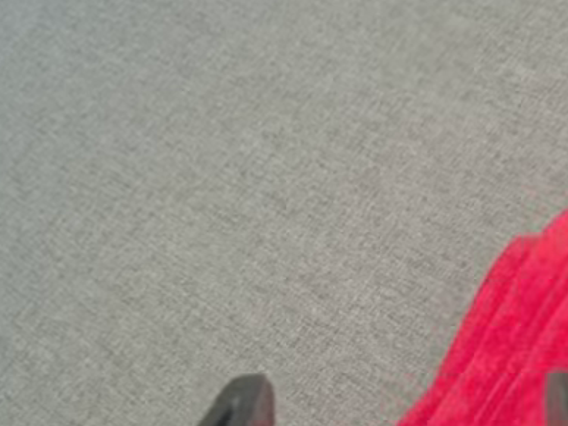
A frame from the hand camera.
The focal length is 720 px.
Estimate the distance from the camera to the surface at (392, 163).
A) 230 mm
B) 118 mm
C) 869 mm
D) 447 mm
A)
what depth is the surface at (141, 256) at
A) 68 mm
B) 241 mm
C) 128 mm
B)
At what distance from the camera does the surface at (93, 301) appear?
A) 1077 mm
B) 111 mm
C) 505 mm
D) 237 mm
D)
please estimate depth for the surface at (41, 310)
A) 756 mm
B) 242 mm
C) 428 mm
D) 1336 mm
B)
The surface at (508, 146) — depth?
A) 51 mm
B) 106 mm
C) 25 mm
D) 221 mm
D)
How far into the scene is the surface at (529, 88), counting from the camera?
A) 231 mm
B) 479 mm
A)
